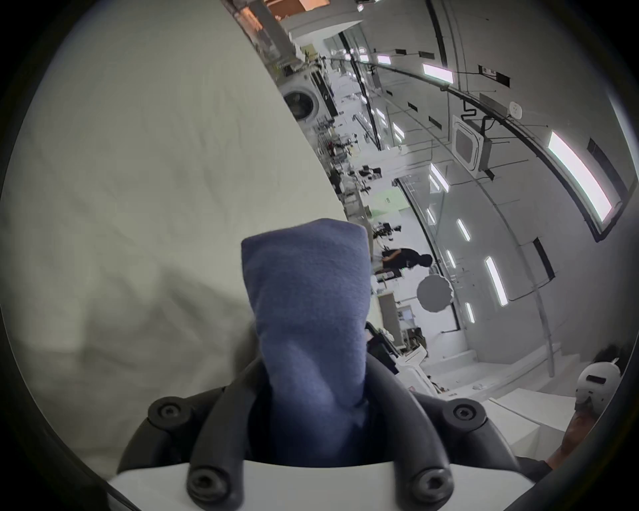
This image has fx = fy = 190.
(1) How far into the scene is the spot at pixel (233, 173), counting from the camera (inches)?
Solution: 10 inches.
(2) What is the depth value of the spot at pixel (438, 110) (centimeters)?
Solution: 518 centimeters.
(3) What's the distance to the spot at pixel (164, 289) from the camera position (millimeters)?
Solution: 124 millimeters.
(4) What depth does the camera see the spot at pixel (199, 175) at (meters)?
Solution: 0.18 meters.
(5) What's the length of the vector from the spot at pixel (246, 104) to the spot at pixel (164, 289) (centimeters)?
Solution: 44 centimeters.
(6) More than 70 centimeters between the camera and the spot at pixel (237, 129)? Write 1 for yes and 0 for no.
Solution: 0
